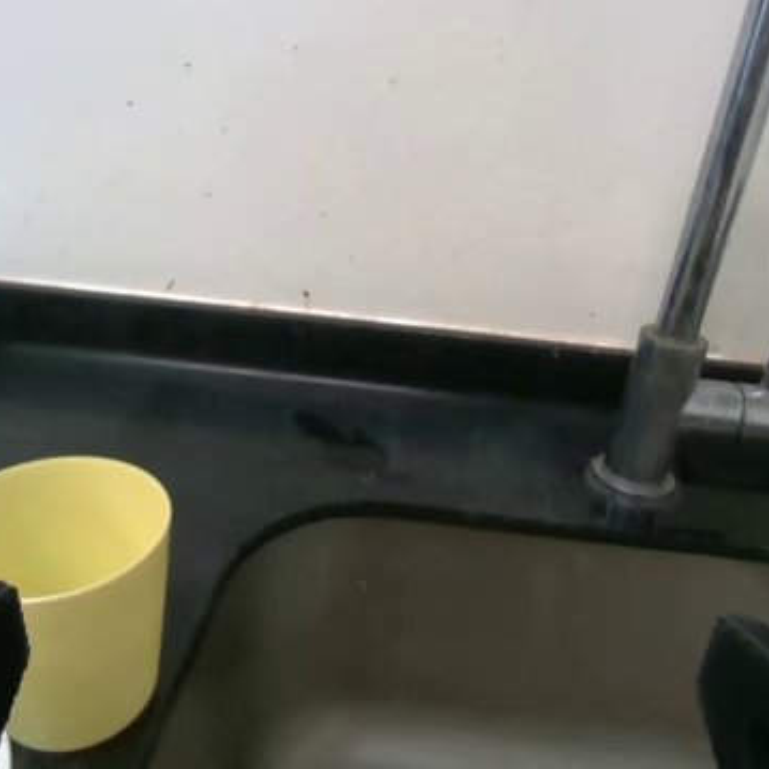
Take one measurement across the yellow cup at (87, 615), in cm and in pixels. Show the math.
True size ~ 9.8 cm
Edge pixels: (14, 468), (138, 715)
Size in the image = sqrt((138 - 14)**2 + (715 - 468)**2) = 276 px
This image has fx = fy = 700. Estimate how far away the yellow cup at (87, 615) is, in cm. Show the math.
Distance from the camera = focal length * true size / size in the image = 700 * 9.8 / 276 = 24.9 cm
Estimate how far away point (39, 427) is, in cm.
42.5
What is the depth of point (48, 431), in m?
0.42
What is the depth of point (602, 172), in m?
0.46
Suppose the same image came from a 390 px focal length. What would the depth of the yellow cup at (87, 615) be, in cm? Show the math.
Distance from the camera = focal length * true size / size in the image = 390 * 9.8 / 276 = 13.8 cm
